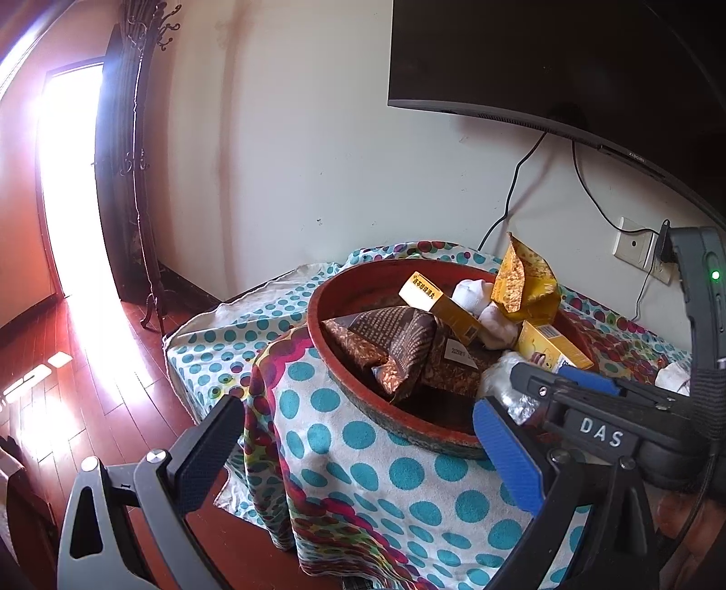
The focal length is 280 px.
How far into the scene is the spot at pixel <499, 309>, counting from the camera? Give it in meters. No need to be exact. Somewhere near 0.29 m.
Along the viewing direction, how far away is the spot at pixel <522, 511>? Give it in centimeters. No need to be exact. Close to 13 cm.
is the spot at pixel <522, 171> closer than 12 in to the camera nope
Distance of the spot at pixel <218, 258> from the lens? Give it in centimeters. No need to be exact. 117 cm from the camera.
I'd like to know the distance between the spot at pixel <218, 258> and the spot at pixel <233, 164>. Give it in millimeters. My estimate is 464 mm.
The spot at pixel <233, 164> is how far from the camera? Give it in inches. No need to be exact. Roughly 34 in.
